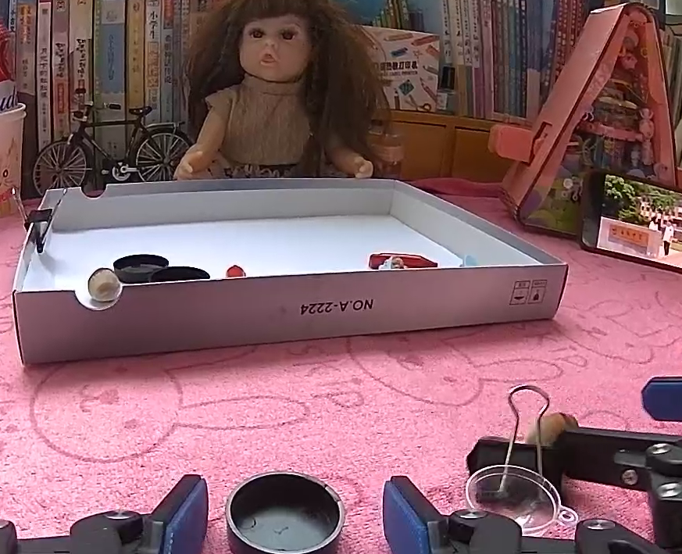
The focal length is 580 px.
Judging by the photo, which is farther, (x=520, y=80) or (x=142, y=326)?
(x=520, y=80)

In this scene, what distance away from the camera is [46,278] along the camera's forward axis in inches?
12.06

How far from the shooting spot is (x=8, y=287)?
0.31 metres

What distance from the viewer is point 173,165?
1.899ft

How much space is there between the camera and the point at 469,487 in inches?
7.15

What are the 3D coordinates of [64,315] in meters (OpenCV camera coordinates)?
(-0.116, 0.014, 0.226)

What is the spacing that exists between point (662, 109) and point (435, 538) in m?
0.54

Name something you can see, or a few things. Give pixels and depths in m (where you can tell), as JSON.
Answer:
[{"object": "black round cap", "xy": [283, 530], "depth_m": 0.157}, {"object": "pale bead", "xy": [103, 284]}, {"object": "grey cardboard tray", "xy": [287, 316], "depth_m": 0.269}, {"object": "doll", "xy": [276, 89], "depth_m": 0.520}, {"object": "phone", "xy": [655, 234], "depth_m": 0.504}]

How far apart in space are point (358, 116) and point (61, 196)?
0.28 m

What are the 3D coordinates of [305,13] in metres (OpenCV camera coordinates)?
(-0.029, -0.239, 0.489)

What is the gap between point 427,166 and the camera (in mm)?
690

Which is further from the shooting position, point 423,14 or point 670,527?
point 423,14

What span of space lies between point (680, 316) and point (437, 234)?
203mm

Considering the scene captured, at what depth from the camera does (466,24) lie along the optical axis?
67.3 cm

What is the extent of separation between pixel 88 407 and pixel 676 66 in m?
0.92

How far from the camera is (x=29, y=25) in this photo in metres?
0.49

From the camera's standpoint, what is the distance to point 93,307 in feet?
0.76

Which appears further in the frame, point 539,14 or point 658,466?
point 539,14
